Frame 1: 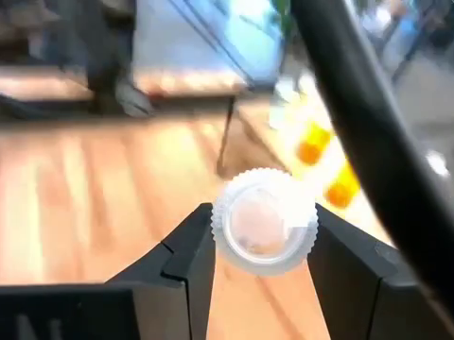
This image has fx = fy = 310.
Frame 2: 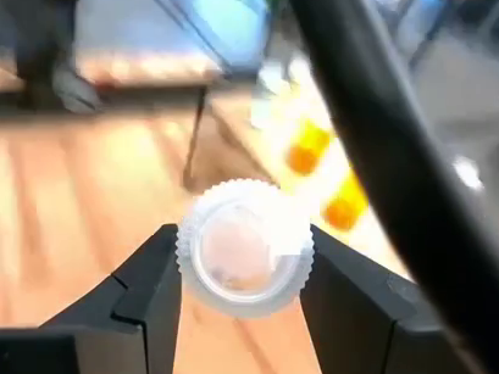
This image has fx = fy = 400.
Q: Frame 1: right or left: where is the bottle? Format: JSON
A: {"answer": "right"}
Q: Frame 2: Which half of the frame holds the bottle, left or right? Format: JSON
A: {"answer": "right"}
